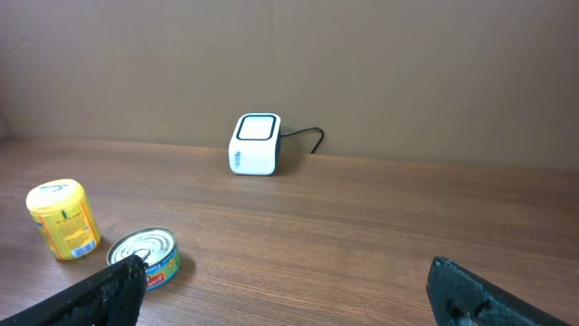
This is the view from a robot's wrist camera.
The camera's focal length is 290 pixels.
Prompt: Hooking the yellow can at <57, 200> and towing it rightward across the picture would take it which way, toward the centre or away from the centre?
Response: Toward the centre

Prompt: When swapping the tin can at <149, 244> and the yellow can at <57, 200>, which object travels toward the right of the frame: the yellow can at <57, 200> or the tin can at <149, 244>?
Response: The yellow can

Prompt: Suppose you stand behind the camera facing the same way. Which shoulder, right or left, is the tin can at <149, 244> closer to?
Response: Left

